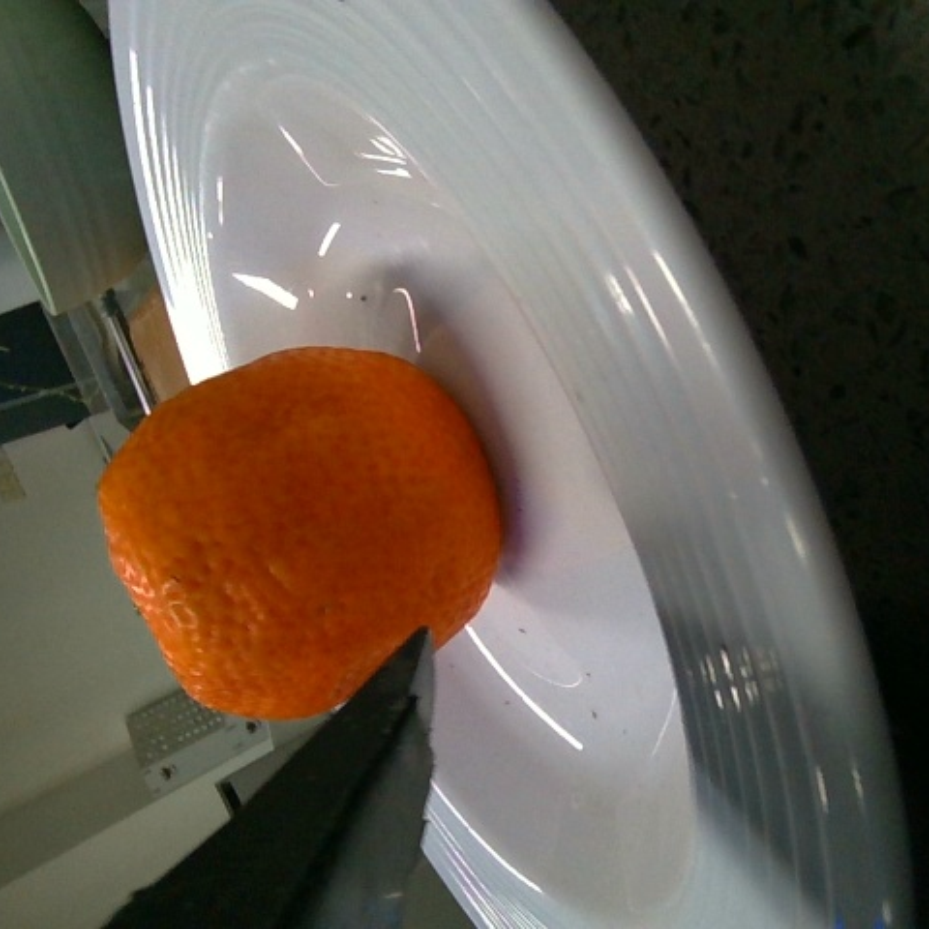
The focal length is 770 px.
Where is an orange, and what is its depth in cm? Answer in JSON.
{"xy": [300, 511], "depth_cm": 12.2}
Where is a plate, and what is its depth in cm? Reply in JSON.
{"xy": [722, 802], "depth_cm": 8.1}
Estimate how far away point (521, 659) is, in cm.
17.4
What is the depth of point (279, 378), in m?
0.134
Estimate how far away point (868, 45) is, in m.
0.066
